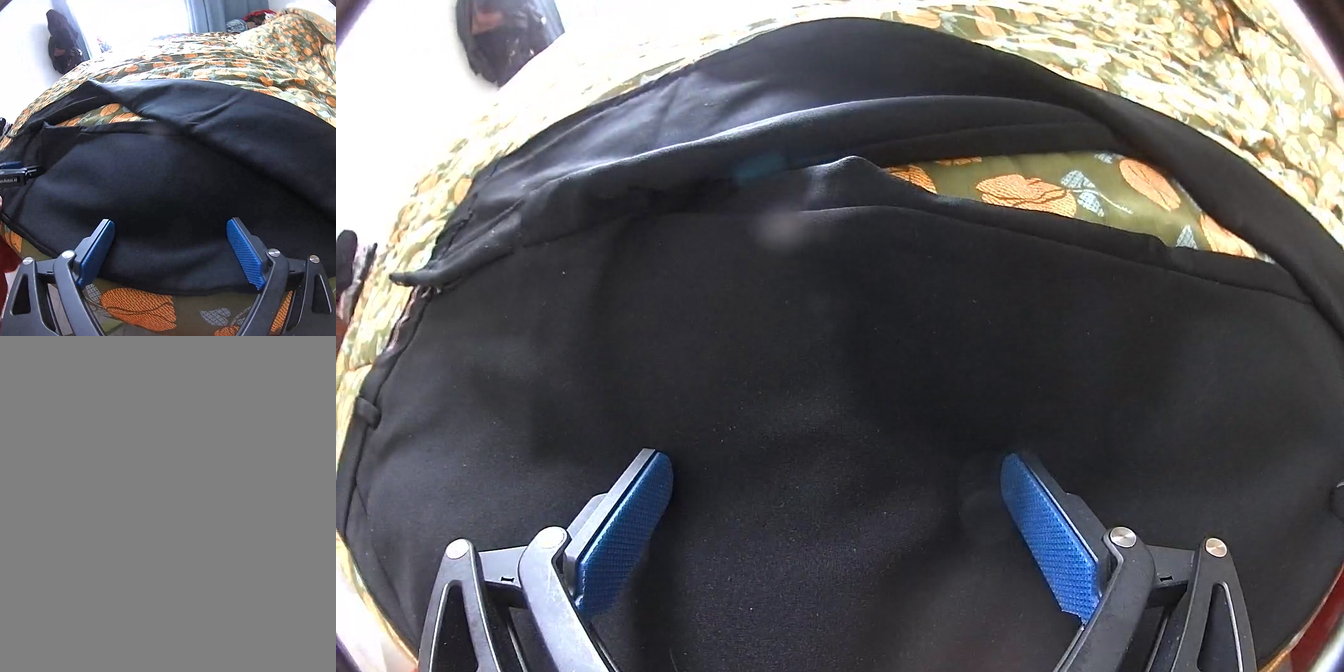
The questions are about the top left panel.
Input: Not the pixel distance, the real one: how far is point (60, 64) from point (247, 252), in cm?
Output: Around 297.2 centimetres
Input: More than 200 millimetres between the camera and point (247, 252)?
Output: No
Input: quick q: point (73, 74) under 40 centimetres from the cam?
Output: No
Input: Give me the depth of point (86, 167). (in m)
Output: Around 0.156 metres
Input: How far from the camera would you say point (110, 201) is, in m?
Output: Around 0.120 metres
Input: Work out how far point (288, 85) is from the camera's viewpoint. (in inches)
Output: Around 9.4 inches
